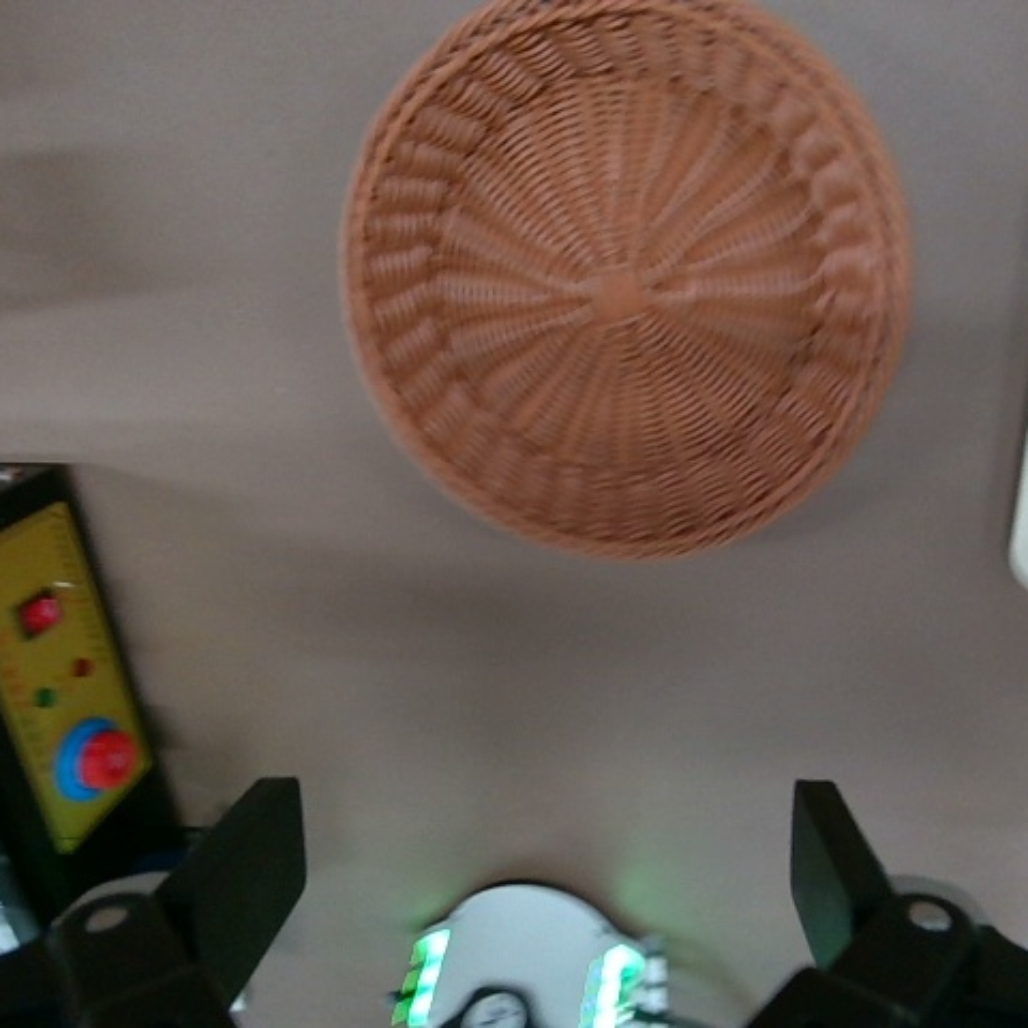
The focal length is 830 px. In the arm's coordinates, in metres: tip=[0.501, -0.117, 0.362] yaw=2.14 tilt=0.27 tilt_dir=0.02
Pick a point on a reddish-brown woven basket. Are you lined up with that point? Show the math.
Reddish-brown woven basket: at (626, 247)
Spot straight below the gripper: (675, 386)
Error right in the image ≈ -0.029 m
Error up in the image ≈ 0.078 m
Image right, in the arm's axes = (cos(yaw), sin(yaw)) = (cos(2.14), sin(2.14)) = (-0.539, 0.842)
Image up, in the arm's axes = (-sin(yaw), cos(yaw)) = (-0.842, -0.539)
Move = error right × image right + error up × image up = -0.029 × (-0.539, 0.842) + 0.078 × (-0.842, -0.539) = (-0.050, -0.066) m
New position = tip + move = (0.501, -0.117) + (-0.050, -0.066) = (0.451, -0.183) m
Length of the move = √((-0.050)² + (-0.066)²) = 0.083 m
Lined up (within 0.02 m)? 0.083 ≥ 0.02, so no
